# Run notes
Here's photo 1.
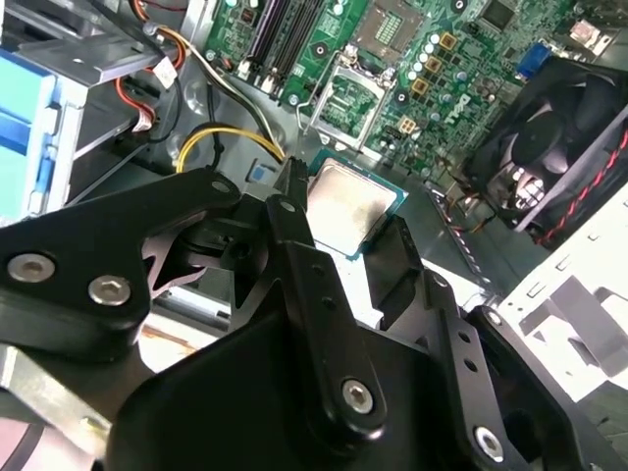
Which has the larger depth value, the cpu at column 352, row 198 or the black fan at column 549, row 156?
black fan
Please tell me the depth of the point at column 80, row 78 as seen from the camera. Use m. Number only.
0.178
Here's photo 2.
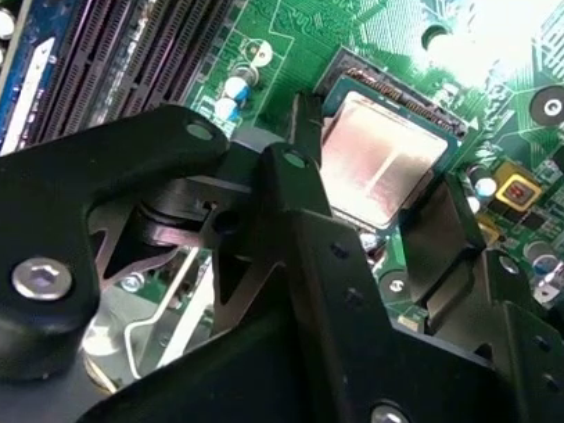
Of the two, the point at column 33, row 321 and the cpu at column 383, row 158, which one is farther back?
cpu at column 383, row 158
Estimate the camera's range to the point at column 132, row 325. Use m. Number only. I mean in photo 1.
0.064
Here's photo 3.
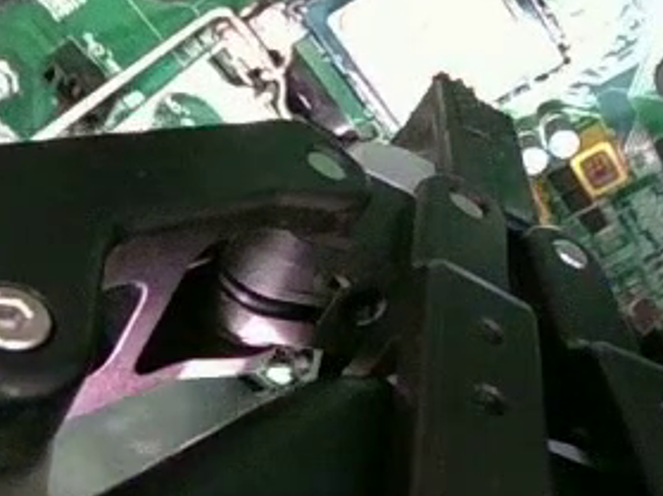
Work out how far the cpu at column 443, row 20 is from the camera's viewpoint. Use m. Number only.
0.179
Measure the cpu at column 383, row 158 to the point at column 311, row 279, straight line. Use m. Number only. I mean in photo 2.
0.074
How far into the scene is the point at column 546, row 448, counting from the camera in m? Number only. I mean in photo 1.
0.087
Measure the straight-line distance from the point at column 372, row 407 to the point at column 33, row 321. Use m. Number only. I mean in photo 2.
0.040
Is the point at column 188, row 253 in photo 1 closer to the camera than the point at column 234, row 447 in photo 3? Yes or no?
no
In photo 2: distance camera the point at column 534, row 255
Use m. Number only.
0.167
